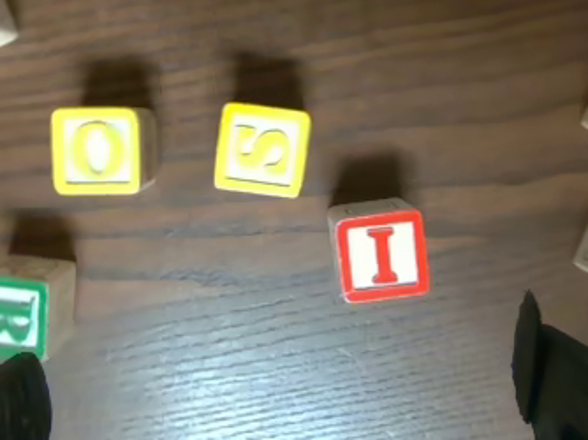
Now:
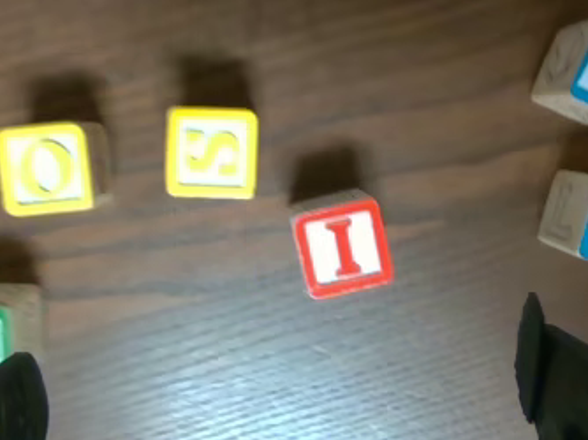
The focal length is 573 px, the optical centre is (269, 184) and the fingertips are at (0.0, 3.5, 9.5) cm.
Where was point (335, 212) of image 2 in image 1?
[378, 219]
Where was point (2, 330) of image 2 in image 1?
[39, 303]
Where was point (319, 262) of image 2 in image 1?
[357, 267]
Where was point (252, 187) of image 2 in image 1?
[298, 187]
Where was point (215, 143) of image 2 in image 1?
[266, 141]
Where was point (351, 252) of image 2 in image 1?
[389, 261]
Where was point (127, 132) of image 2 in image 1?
[176, 120]
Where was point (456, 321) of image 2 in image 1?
[484, 338]
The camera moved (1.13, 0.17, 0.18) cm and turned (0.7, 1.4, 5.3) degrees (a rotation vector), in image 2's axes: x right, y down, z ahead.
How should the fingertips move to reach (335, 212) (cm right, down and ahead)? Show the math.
Same point in image 1: (378, 219)
Lens distortion: small
With the camera's turn undone = (378, 219) rotated by (-0.7, -1.4, -5.3) degrees = (367, 216)
Shift in x = 367 - 335 = 32 px
Pixels from centre = 367 - 269 = 98 px
Depth = (focal length * move right - pixels from centre * move ahead) / shift = (573 * 1.13 - 98 * 0.18) / 32 = (647.49 - 17.64) / 32 = 629.85 / 32 = 19.7 cm
Right of the camera = (x - centre x) * depth / focal length = (335 - 269) * 19.7 / 573 = 2.3 cm
Down from the camera = (y - centre y) * depth / focal length = (212 - 184) * 19.7 / 573 = 1.0 cm
Offset = (right, down, depth) - fingertips = (2.3, 1.0, 19.7) - (0.0, 3.5, 9.5) = (2.3, -2.5, 10.2) cm
Would closing now pinch that exact spot? no
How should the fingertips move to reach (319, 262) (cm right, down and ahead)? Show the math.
Same point in image 1: (357, 267)
Lens distortion: small
With the camera's turn undone = (357, 267) rotated by (-0.7, -1.4, -5.3) degrees = (350, 266)
Shift in x = 350 - 319 = 31 px
Pixels from centre = 350 - 269 = 81 px
Depth = (focal length * move right - pixels from centre * move ahead) / shift = (573 * 1.13 - 81 * 0.18) / 31 = (647.49 - 14.58) / 31 = 632.91 / 31 = 20.4 cm
Right of the camera = (x - centre x) * depth / focal length = (319 - 269) * 20.4 / 573 = 1.8 cm
Down from the camera = (y - centre y) * depth / focal length = (262 - 184) * 20.4 / 573 = 2.8 cm
Offset = (right, down, depth) - fingertips = (1.8, 2.8, 20.4) - (0.0, 3.5, 9.5) = (1.8, -0.7, 10.9) cm
Would closing now pinch that exact spot? no
